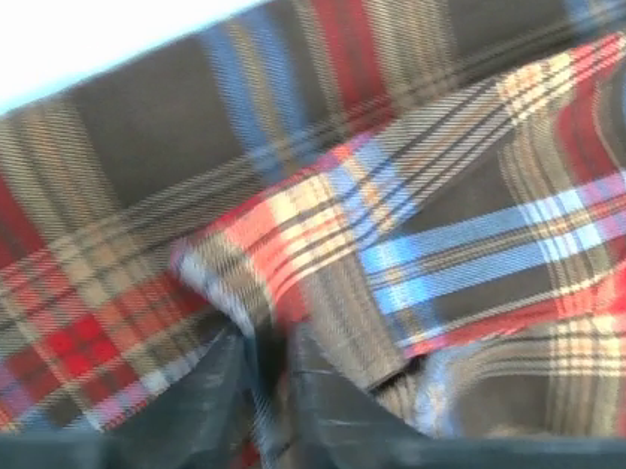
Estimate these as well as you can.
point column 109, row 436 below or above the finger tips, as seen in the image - Below.
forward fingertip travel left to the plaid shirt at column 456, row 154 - 4.5 cm.
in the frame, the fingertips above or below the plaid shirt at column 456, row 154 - Below.
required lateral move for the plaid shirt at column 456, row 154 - Right.
